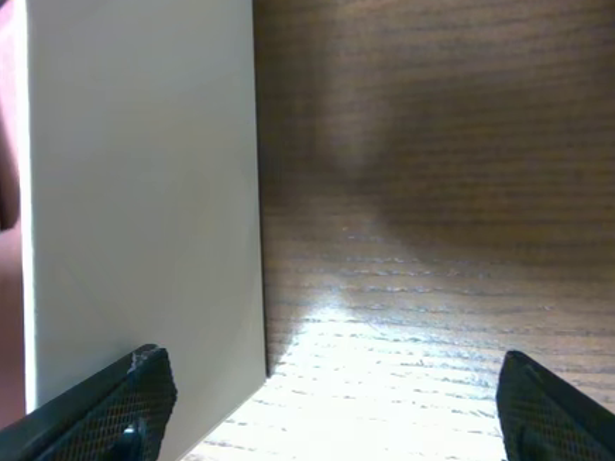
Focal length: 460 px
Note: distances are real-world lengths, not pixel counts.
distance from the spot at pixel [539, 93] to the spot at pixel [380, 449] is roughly 12 centimeters
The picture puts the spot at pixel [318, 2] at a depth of 15 centimeters.
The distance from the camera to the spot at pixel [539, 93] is 13 centimeters.
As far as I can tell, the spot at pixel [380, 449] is 15 centimeters from the camera.
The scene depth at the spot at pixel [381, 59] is 15 centimeters.
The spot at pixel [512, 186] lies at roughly 14 centimeters from the camera.
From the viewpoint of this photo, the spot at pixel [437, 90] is 14 centimeters away.
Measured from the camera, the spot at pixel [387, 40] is 15 centimeters away.
